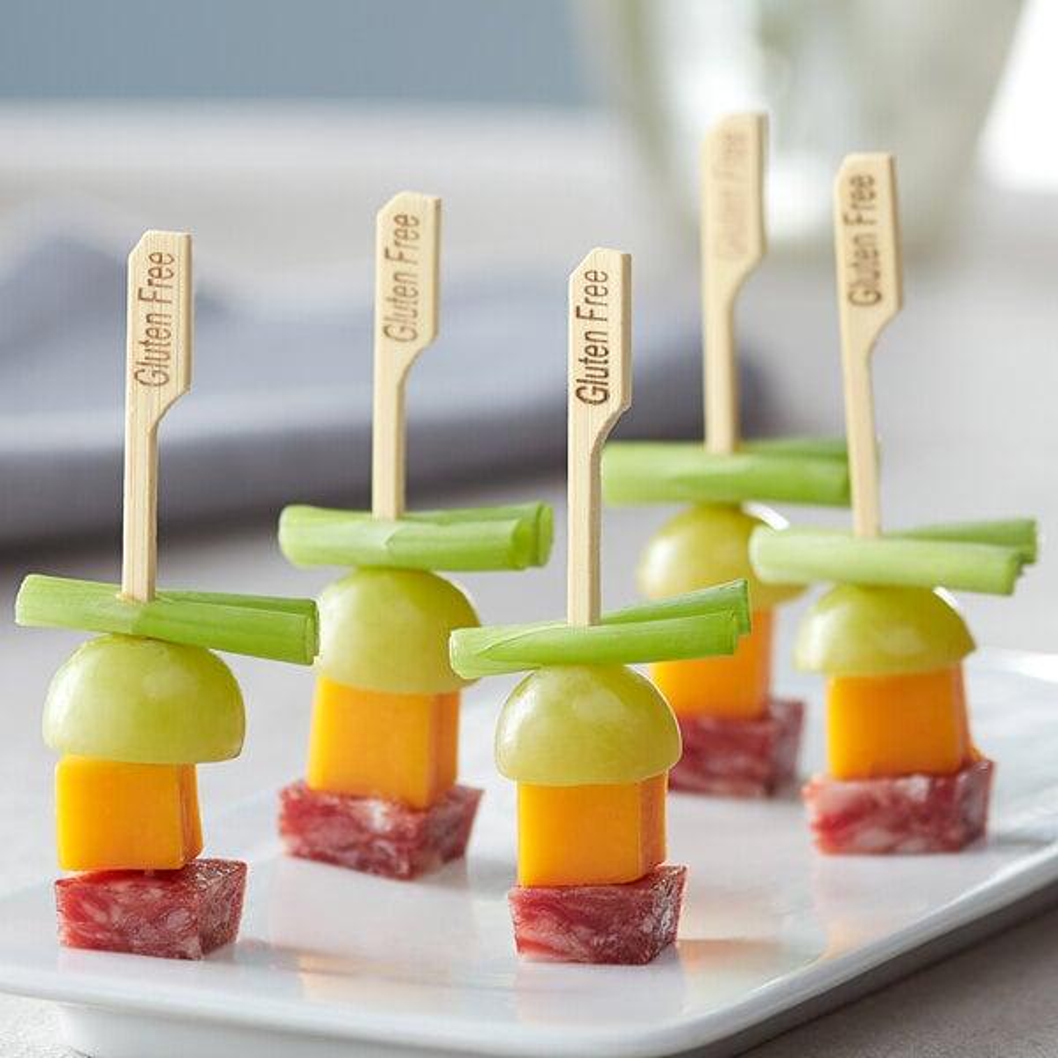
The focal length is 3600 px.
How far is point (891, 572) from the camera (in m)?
0.473
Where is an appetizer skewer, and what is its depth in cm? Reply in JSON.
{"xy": [149, 681], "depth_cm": 42.7}
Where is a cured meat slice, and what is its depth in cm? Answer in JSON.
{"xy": [376, 829], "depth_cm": 47.0}
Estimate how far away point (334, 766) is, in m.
0.480
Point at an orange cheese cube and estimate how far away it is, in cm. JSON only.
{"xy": [383, 743], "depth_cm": 47.6}
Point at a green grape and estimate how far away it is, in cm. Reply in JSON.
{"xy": [145, 702], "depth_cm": 42.6}
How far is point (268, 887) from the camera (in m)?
0.461
